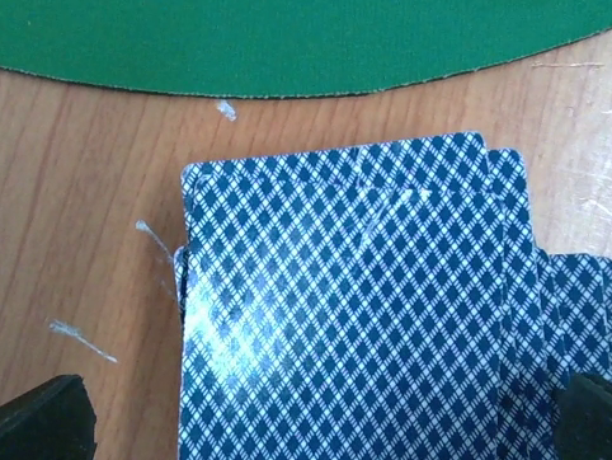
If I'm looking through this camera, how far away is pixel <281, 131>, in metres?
The depth is 0.122 m.
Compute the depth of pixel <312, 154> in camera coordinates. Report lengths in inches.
Close to 3.9 in.
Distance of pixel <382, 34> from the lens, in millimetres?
It's about 119 mm away.
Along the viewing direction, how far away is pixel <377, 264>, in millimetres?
Around 97 mm.
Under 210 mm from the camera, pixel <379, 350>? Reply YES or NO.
YES
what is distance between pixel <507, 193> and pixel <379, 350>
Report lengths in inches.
About 1.6 in, straight-line.
